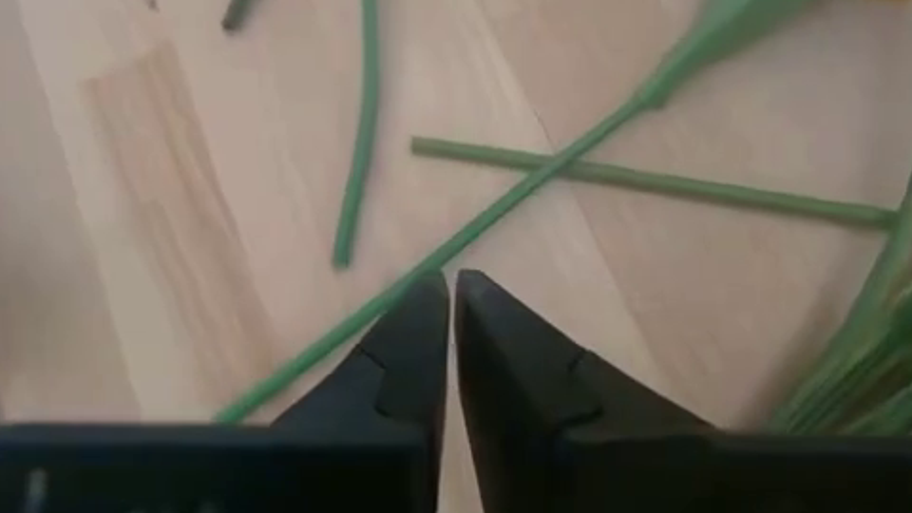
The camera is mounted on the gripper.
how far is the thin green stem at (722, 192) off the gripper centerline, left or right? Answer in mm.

Something like 77 mm to the right.

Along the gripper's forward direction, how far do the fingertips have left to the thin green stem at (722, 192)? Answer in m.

Still 0.058 m.

